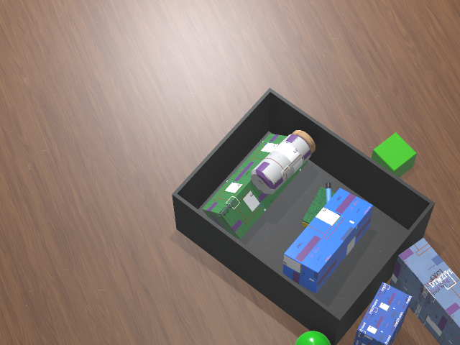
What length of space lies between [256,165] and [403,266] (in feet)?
1.192

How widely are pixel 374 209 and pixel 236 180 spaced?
0.294m

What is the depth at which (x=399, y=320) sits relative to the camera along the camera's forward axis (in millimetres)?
2173

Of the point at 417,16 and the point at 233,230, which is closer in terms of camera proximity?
the point at 233,230

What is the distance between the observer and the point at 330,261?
226.8 centimetres

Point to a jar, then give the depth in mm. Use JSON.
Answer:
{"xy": [282, 162], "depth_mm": 2331}

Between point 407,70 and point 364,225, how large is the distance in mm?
422

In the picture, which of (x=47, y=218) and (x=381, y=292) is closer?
(x=381, y=292)

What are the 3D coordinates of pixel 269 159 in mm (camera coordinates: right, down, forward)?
(78, -26, 2336)

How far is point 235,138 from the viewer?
93.55 inches

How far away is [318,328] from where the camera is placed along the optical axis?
90.22 inches

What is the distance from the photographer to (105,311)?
2.364 meters

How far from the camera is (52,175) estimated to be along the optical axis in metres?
2.494

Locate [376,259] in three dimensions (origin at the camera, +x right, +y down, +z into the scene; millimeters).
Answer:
(295, 175, 2402)

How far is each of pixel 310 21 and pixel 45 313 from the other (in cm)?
86.6

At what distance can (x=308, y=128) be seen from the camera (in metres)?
2.387

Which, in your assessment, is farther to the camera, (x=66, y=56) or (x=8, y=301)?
(x=66, y=56)

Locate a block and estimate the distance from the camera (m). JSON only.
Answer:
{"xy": [394, 155], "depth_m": 2.436}

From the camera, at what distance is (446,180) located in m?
2.480
